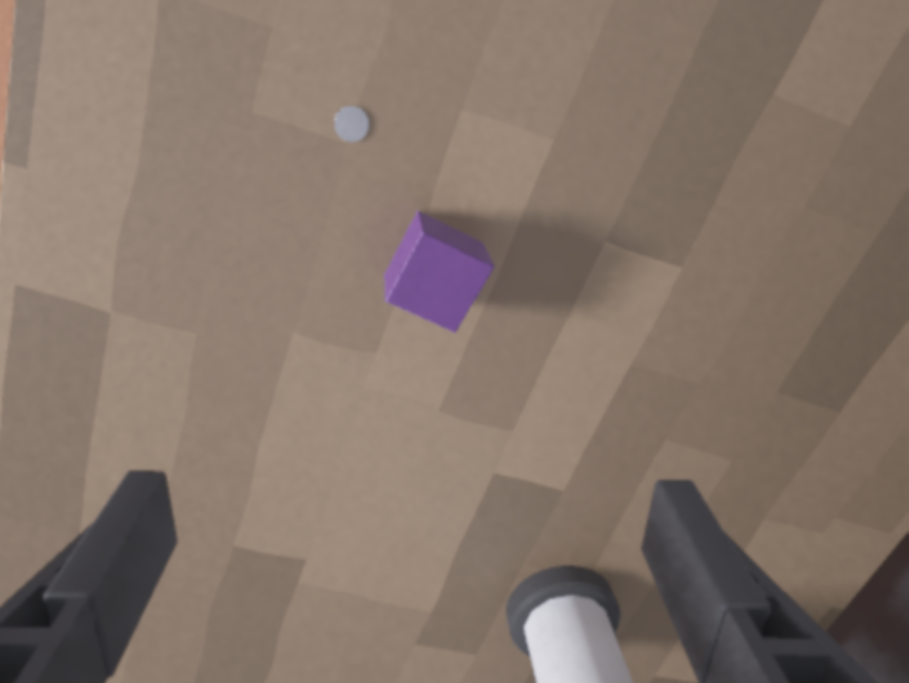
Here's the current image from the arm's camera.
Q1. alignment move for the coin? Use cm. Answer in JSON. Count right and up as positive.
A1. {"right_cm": -3.7, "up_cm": 5.0}

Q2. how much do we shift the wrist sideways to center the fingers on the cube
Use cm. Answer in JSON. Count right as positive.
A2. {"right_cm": 1.1}

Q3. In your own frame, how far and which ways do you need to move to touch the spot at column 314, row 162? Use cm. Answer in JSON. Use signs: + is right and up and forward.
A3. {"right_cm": -5.8, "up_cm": 2.9, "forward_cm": 26.1}

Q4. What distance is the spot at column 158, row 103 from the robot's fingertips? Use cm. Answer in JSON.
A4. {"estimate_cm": 29.8}

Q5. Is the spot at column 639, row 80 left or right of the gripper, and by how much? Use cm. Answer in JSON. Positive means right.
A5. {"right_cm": 12.5}

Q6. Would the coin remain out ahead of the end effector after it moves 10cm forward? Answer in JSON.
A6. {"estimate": true}

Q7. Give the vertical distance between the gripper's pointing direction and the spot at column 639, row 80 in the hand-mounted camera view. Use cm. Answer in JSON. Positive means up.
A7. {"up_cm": 7.2}

